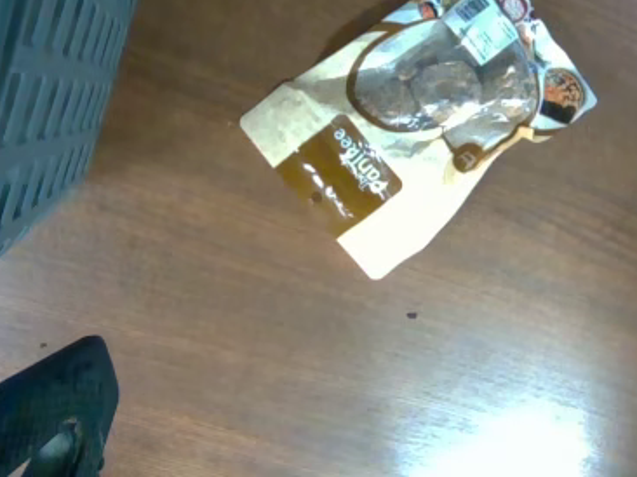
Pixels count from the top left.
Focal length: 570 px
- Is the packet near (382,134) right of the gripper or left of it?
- left
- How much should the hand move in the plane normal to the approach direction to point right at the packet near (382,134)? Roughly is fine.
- 1 cm to the left, 9 cm down
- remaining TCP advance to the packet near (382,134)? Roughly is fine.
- 31 cm
